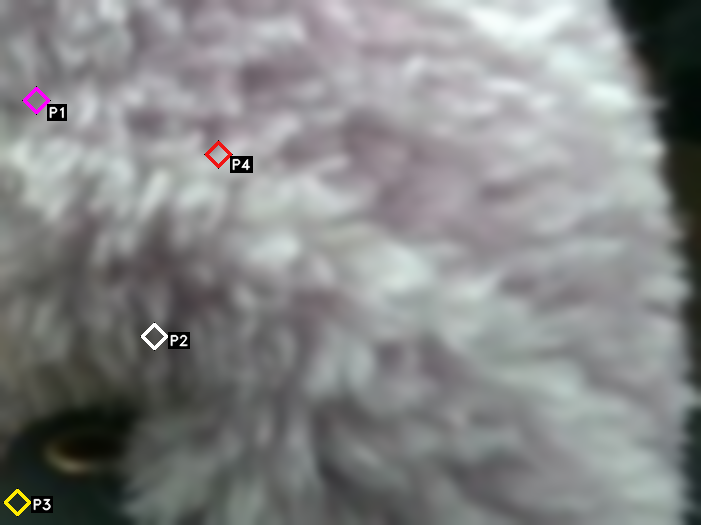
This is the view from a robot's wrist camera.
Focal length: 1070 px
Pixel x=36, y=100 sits 0.07 m from the camera.
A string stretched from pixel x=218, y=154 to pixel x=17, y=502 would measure 0.03 m.
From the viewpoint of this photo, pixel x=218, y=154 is 0.06 m away.
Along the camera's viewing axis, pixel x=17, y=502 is 0.07 m out.
